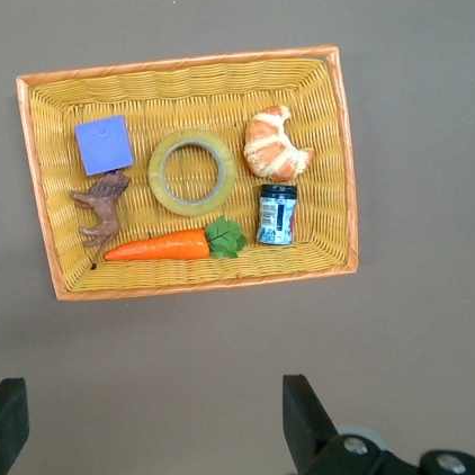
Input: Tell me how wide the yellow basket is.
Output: approx. 399 millimeters
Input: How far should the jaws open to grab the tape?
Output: approx. 116 millimeters
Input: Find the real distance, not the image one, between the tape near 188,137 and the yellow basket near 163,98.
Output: approx. 63 millimeters
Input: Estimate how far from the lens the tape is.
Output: approx. 581 millimeters
